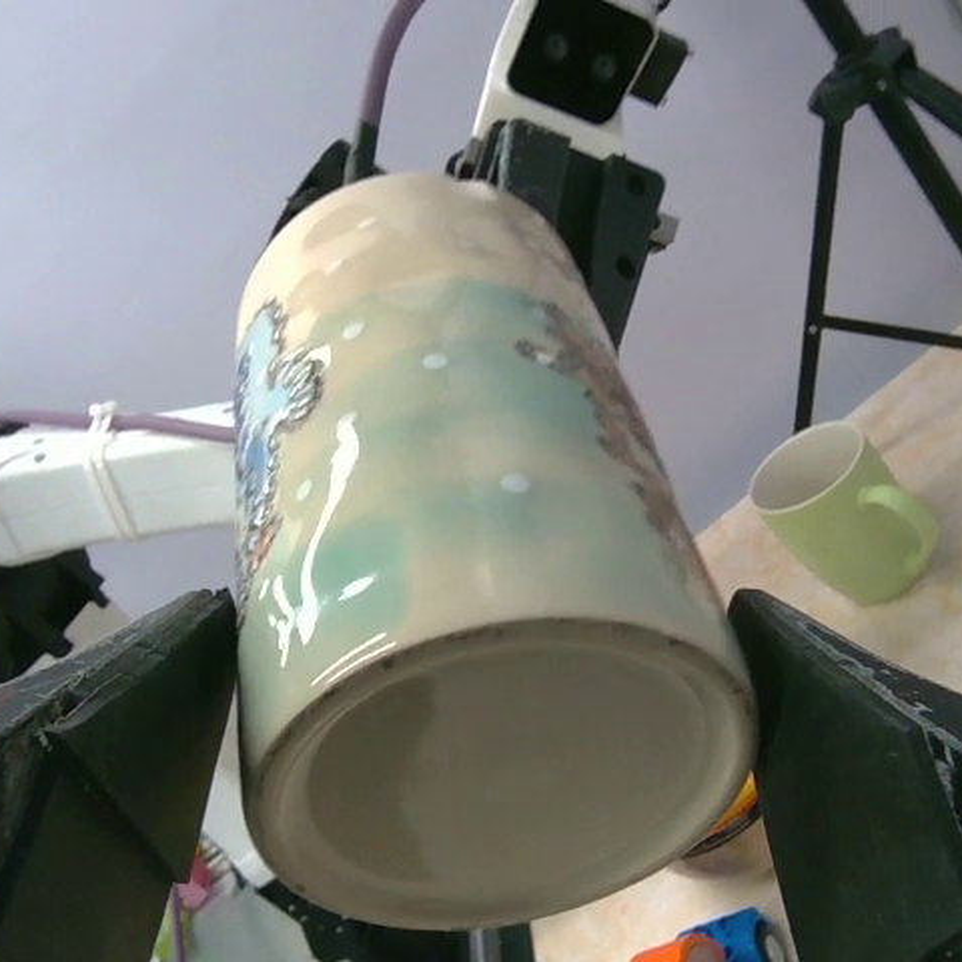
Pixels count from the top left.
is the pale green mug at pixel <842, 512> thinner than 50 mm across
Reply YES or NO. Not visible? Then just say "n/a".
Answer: NO.
